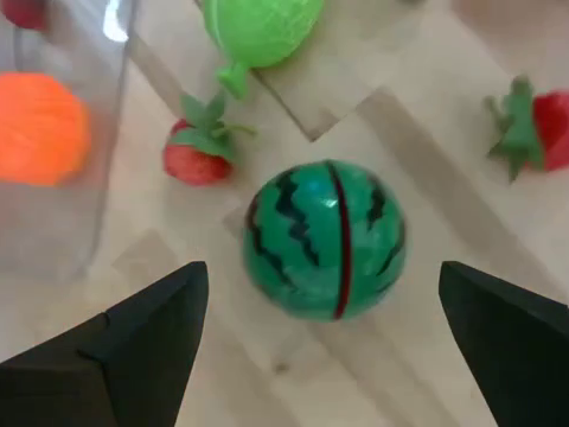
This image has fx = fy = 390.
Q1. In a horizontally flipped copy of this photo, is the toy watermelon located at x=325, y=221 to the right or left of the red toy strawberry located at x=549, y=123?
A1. Right.

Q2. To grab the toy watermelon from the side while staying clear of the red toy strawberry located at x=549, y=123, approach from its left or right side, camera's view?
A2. Left.

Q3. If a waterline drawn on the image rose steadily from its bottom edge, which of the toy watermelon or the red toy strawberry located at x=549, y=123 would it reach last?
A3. The red toy strawberry.

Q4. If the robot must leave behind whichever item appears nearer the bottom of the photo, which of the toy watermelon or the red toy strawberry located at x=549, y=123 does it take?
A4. The red toy strawberry.

